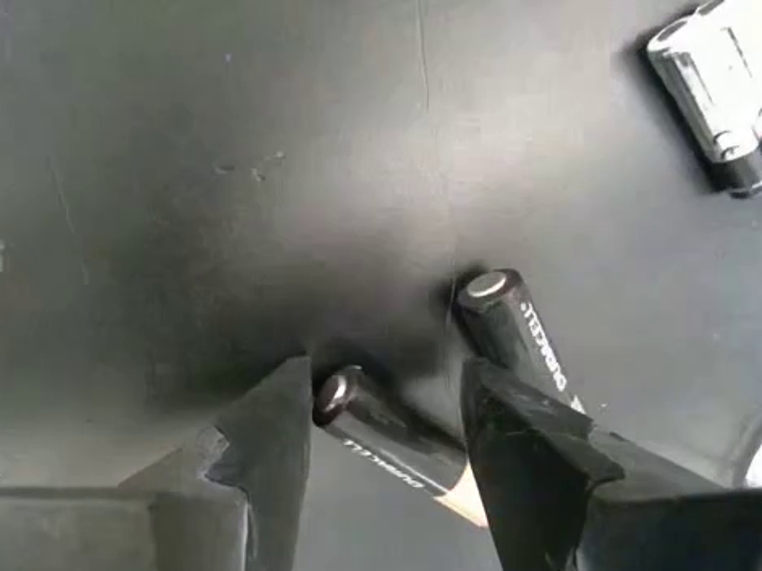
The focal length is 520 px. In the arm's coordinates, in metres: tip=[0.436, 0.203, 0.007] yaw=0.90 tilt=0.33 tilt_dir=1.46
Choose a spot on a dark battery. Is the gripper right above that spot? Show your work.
Dark battery: at (377, 429)
Where the gripper would land: (382, 381)
Offset right in the image ≈ -0.003 m
Offset up in the image ≈ -0.007 m
Image right, in the arm's axes = (cos(yaw), sin(yaw)) = (cos(0.90), sin(0.90)) = (0.622, 0.783)
Image up, in the arm's axes = (-sin(yaw), cos(yaw)) = (-0.783, 0.622)
Move = offset right × image right + offset up × image up = -0.003 × (0.622, 0.783) + (-0.007) × (-0.783, 0.622) = (0.004, -0.007) m
New position = tip + move = (0.436, 0.203) + (0.004, -0.007) = (0.440, 0.196) m
Distance to move = √(0.004² + (-0.007)²) = 0.008 m
Lined up (within 0.02 m)? 0.008 < 0.02, so yes
